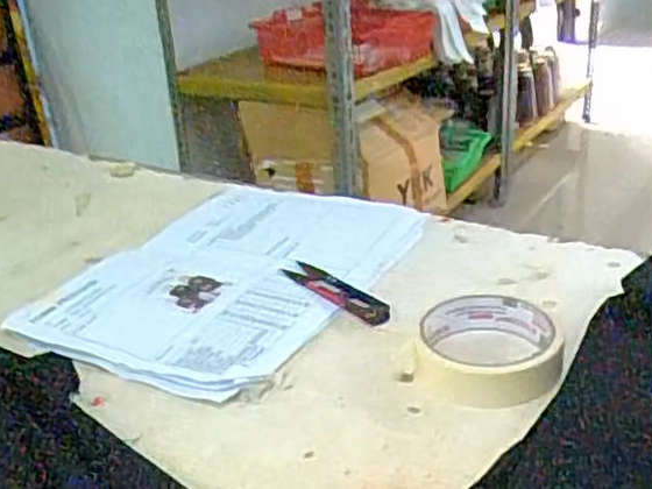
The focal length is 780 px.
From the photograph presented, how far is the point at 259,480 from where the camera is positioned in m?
0.403

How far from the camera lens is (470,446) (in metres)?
0.409

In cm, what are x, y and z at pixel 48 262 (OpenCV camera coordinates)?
(-23.9, 1.6, 68.3)

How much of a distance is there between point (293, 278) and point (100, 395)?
173 millimetres

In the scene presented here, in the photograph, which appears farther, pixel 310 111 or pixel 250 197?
pixel 310 111

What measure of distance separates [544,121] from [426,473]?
8.514ft

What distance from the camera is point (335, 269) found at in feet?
1.992

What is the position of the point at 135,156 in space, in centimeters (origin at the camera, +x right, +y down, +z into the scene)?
(-55.6, -25.7, 230.4)

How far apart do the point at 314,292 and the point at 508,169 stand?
210.7cm

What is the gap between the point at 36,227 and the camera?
2.449 feet

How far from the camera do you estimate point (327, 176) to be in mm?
1732

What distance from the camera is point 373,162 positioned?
1745 mm

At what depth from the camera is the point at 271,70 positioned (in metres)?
1.567

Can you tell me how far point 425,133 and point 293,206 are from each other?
1.294 m

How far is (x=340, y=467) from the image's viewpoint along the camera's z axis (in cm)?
40.7

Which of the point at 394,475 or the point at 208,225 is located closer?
the point at 394,475

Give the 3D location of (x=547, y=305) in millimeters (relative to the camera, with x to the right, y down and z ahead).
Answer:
(156, 43, 543)

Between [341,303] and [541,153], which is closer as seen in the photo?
[341,303]

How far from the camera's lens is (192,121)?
1.864 m

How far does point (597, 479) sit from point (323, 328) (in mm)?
216

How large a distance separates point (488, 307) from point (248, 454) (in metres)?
0.183

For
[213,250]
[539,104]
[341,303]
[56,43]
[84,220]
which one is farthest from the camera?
[539,104]

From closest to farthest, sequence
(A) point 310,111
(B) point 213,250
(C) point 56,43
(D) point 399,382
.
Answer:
1. (D) point 399,382
2. (B) point 213,250
3. (A) point 310,111
4. (C) point 56,43
